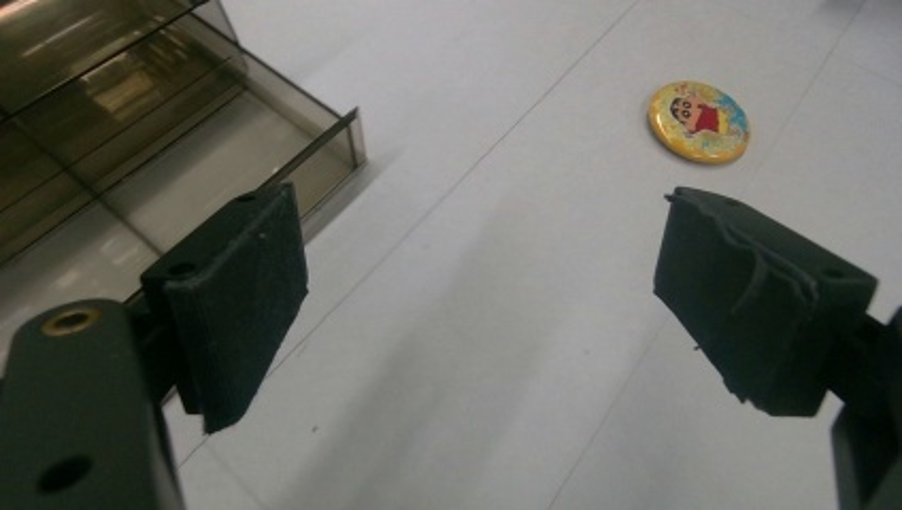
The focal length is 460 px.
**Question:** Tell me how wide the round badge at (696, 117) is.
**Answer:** Around 4.3 centimeters

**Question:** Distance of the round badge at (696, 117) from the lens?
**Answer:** Around 19.5 centimeters

